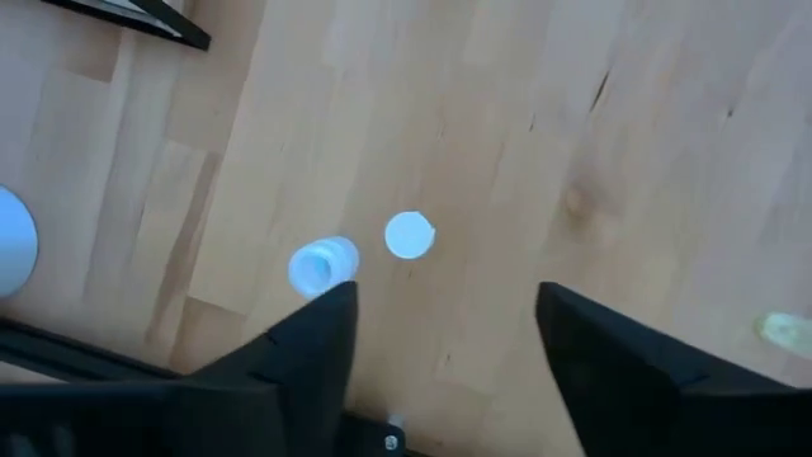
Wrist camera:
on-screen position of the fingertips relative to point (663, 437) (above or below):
above
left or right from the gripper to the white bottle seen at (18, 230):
left
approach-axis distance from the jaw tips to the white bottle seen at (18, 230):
7 in
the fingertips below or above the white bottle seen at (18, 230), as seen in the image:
below
